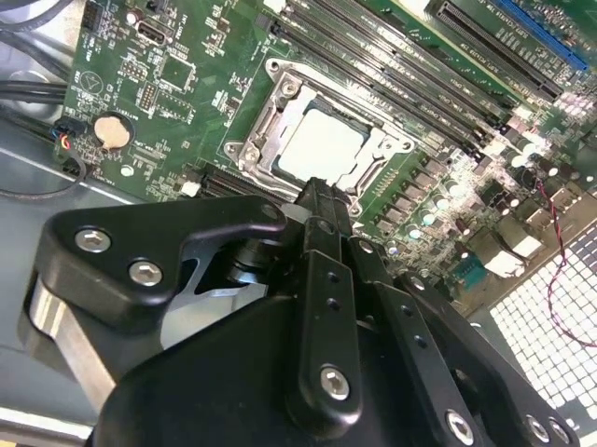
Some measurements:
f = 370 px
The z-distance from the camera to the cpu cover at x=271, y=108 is 209 millimetres.
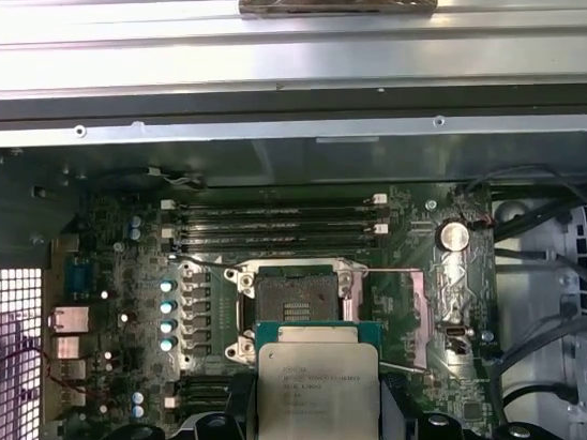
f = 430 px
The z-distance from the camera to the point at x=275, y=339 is 154 millimetres.
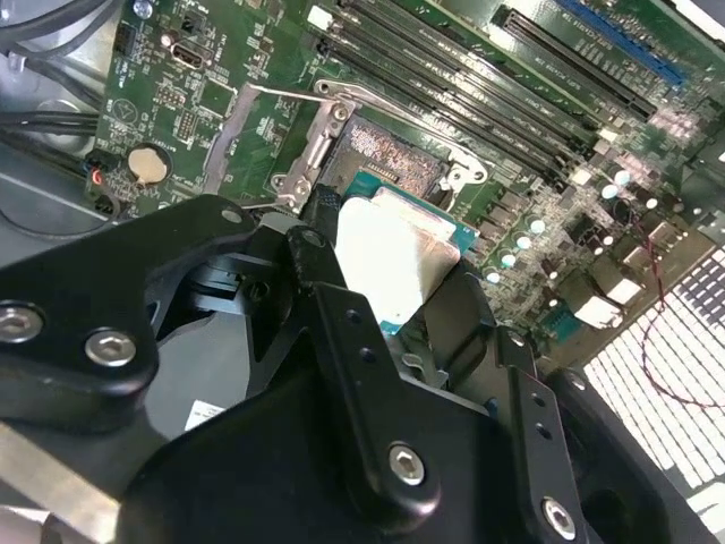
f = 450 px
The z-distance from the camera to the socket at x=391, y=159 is 236 millimetres.
